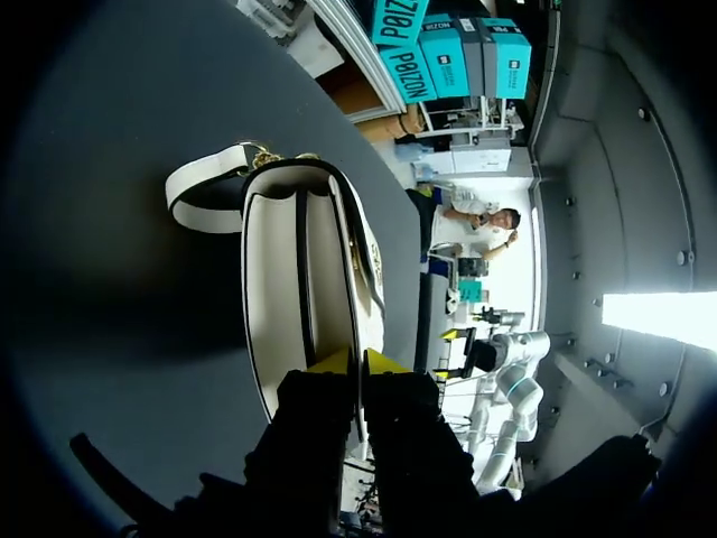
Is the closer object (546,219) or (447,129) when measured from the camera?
(447,129)

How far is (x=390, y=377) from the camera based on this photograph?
0.083 meters

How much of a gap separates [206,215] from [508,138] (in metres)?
4.766

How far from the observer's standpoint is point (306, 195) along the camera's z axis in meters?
0.109

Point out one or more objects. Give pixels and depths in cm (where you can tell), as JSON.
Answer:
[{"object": "white strap", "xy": [199, 173]}, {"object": "bag", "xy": [281, 270], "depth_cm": 11.2}]

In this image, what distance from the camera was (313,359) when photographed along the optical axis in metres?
0.110

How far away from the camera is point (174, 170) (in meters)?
0.135

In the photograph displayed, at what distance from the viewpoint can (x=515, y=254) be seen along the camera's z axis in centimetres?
426.9

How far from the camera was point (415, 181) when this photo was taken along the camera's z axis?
4502 millimetres

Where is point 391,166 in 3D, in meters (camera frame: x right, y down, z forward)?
(0.488, -1.459, 3.226)

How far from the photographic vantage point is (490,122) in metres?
2.868

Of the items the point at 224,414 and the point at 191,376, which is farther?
the point at 224,414

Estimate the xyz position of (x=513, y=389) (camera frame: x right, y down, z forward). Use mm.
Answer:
(460, 363, 520)

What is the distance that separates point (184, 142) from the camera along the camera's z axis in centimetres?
13.8

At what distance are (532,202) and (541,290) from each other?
1983mm

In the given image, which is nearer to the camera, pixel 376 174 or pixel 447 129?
pixel 376 174

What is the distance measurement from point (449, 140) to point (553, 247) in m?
3.018

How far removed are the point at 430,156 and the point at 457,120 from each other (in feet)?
3.150
